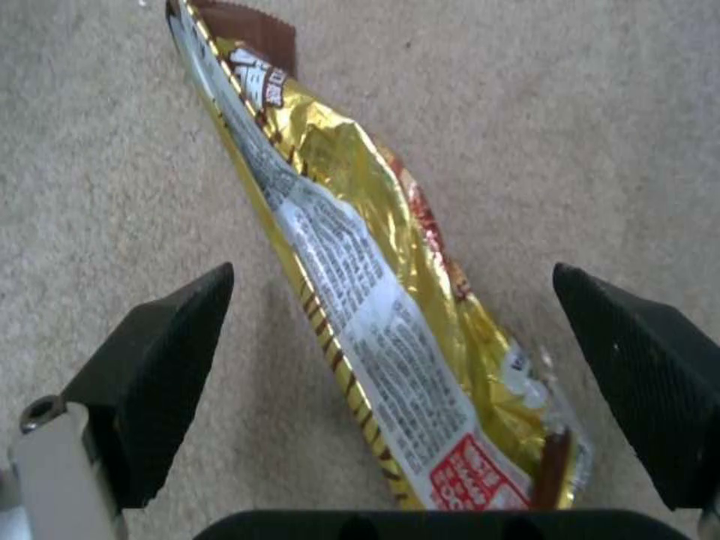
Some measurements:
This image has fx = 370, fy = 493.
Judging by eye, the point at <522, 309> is 16.1cm from the camera.
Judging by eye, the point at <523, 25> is 18.6cm from the camera.
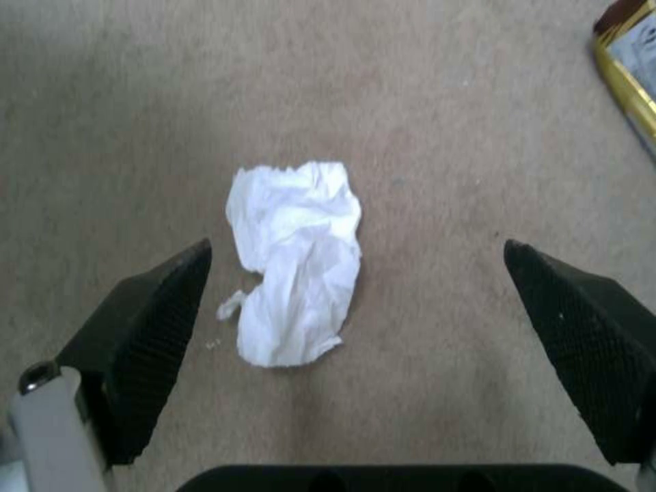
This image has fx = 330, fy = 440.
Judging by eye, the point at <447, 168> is 23.8cm from the camera.
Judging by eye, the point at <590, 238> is 23.4cm from the camera.
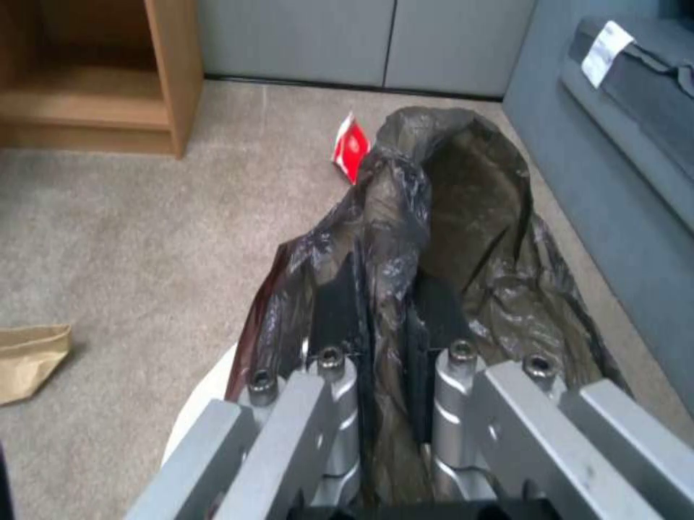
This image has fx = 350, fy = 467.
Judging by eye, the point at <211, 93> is 102.4cm from the camera.
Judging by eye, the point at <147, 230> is 71.5cm from the camera.
